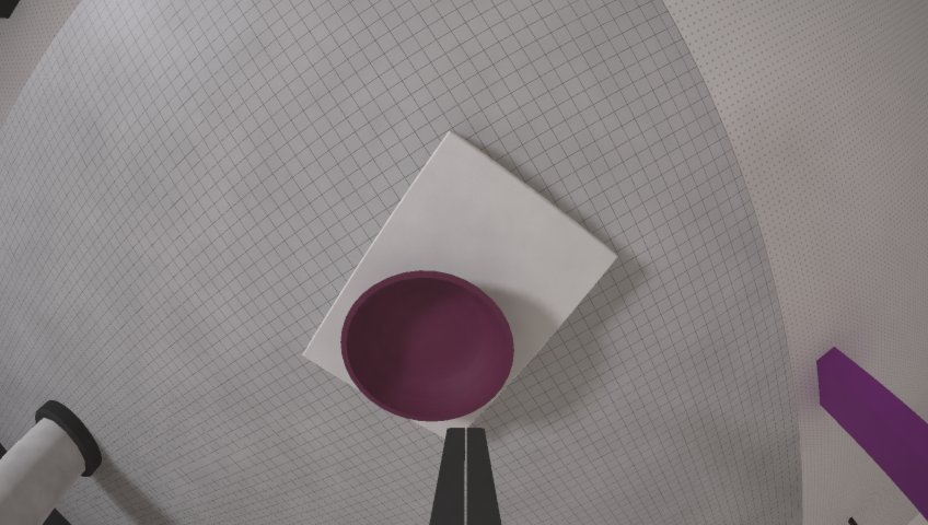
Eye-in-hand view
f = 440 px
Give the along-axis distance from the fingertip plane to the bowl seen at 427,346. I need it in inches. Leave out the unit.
3.2
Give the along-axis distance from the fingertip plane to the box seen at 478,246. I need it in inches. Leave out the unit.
3.4
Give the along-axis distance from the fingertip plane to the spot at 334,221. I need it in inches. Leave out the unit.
4.2
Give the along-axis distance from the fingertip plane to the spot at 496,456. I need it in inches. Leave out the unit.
4.1
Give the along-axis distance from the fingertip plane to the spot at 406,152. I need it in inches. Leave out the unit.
4.3
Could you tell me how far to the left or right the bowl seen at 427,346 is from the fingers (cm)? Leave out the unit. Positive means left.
2.1
